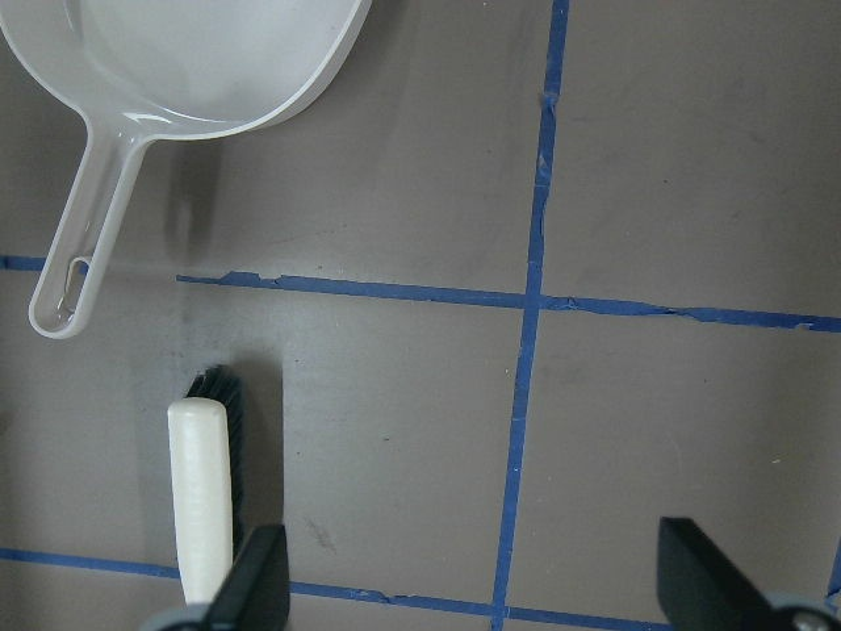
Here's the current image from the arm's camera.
the white dustpan seen at x=150, y=71 vertical misalignment, end effector frame: Up 7.6 inches
lateral correction for the white dustpan seen at x=150, y=71: Left
the white dustpan seen at x=150, y=71 camera distance: 16.0 inches
